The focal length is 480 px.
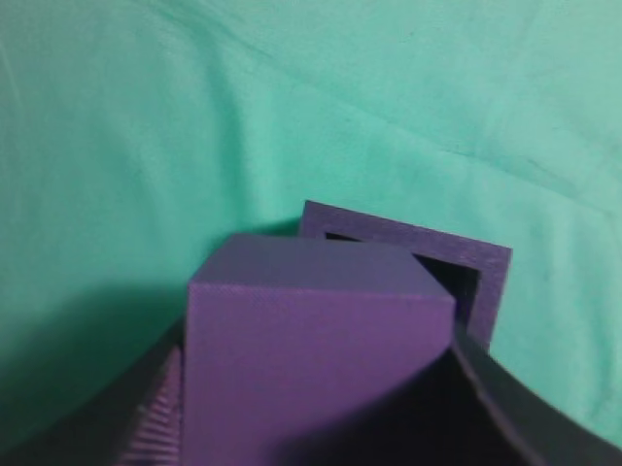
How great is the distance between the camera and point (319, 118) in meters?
0.27

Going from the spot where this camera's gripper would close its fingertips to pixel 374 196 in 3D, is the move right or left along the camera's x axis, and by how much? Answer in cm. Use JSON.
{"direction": "right", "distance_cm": 3.5}

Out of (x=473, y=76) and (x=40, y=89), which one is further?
(x=40, y=89)

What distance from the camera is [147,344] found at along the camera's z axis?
289 mm

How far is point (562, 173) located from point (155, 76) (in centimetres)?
23.9

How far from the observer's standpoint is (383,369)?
10.4cm

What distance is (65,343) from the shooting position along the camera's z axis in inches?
11.86

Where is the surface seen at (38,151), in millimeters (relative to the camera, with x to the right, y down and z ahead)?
(-178, -41, 312)

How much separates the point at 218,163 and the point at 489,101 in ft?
0.51

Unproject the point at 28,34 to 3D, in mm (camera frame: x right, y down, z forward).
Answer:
(-190, -121, 320)

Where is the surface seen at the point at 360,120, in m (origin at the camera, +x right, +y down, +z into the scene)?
(0.026, -0.053, 0.267)

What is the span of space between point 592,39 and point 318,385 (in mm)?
237

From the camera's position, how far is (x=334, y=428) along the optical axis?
4.20 inches

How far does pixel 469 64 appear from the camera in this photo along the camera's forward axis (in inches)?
10.09

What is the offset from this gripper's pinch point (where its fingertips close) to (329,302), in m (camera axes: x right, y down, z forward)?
(0.005, -0.007, -0.019)

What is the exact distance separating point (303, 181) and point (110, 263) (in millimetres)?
132

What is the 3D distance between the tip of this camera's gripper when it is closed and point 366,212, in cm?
14.7

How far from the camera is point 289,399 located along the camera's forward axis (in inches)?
4.11

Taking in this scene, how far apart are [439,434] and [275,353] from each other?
38 millimetres

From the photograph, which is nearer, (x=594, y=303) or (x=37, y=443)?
(x=37, y=443)

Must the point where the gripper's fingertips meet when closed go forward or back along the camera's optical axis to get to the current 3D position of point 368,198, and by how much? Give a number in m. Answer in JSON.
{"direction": "forward", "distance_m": 0.142}

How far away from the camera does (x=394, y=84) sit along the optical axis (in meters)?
0.26

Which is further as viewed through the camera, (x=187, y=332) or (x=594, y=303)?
(x=594, y=303)

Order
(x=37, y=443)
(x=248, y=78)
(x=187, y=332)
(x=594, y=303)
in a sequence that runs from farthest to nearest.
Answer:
(x=248, y=78)
(x=594, y=303)
(x=187, y=332)
(x=37, y=443)

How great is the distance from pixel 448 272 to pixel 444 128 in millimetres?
91

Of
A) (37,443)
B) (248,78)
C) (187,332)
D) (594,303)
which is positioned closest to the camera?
(37,443)

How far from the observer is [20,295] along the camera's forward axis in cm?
30.9
